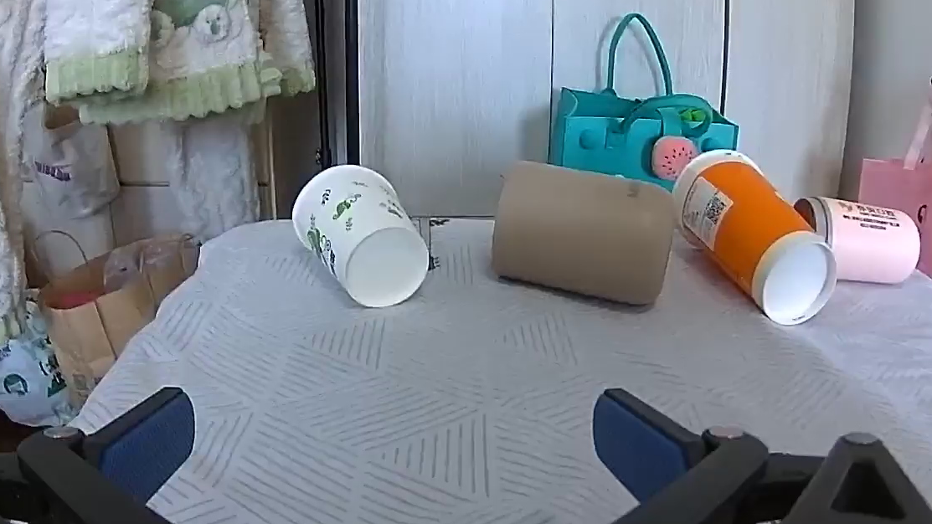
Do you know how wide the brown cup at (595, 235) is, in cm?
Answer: 7.0 centimeters
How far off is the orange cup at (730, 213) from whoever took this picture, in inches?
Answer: 14.2 inches
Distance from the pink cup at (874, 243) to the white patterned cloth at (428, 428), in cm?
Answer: 36.5 centimeters
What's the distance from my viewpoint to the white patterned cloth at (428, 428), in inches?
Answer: 9.8 inches
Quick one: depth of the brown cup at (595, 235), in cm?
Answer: 33.8 centimeters
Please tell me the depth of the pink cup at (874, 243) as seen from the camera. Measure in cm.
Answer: 35.4 centimeters
